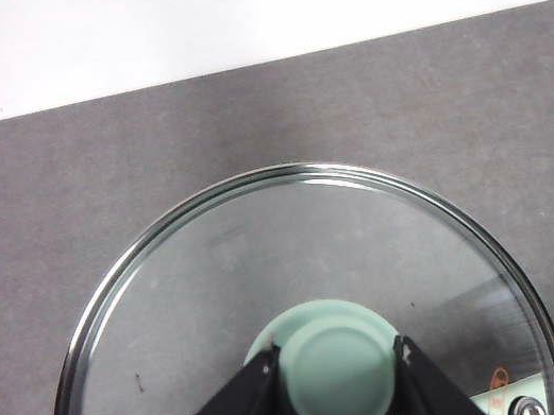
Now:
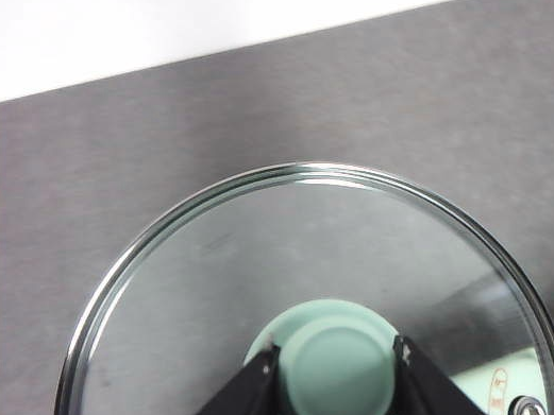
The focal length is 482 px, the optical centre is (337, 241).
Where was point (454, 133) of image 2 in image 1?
[480, 148]
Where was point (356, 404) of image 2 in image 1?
moved
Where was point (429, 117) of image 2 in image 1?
[455, 132]
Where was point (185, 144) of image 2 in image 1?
[215, 157]
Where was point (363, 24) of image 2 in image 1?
[389, 40]
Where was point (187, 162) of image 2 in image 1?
[217, 174]
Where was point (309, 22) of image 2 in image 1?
[337, 38]
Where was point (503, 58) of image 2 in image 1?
[528, 74]
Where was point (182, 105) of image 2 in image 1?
[212, 118]
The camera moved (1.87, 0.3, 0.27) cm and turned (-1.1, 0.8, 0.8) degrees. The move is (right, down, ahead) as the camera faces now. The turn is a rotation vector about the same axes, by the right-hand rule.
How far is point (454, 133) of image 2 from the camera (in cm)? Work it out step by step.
In image 1: (480, 148)
Lens distortion: small
Corrected for the turn = (480, 148) rotated by (1.1, -0.8, -0.8) degrees = (472, 137)
Disparity in x = 472 - 454 = 18 px
Pixels from centre = 472 - 337 = 135 px
Depth = (focal length * move right - pixels from centre * move ahead) / disparity = (482 * 1.87 - 135 * 0.27) / 18 = (901.34 - 36.45) / 18 = 864.89 / 18 = 48.0 cm
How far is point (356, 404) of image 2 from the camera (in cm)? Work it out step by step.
In image 1: it moved, so can't triangulate
Depth by eye ~ 10.6 cm
